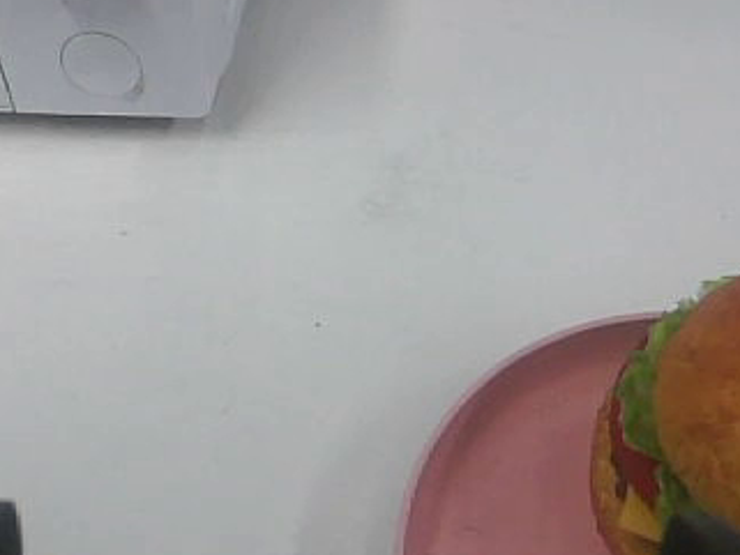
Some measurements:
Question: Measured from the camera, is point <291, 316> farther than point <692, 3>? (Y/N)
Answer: N

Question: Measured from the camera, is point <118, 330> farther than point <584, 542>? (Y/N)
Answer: Y

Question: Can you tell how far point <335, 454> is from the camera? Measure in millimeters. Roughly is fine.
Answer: 418

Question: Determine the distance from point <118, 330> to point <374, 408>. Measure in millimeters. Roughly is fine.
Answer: 111

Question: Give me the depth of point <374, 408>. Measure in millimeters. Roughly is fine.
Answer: 432

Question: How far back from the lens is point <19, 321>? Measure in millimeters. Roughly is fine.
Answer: 467

